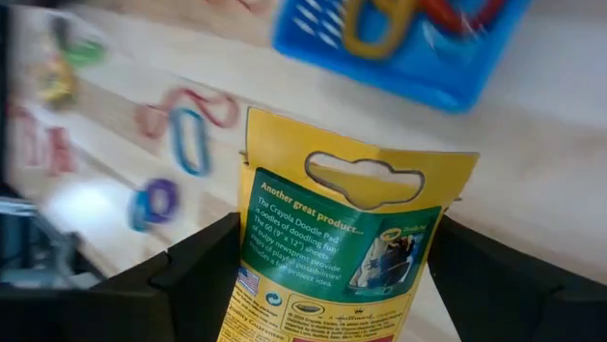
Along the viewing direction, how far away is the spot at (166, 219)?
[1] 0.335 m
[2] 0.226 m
[1]
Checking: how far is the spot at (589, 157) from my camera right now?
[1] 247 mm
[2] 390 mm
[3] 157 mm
[3]
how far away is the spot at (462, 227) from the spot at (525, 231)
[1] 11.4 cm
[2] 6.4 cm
[1]
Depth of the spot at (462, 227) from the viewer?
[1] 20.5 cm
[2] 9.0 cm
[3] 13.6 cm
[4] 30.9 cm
[2]
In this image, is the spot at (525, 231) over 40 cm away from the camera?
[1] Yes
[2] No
[2]
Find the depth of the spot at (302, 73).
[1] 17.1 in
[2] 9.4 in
[2]
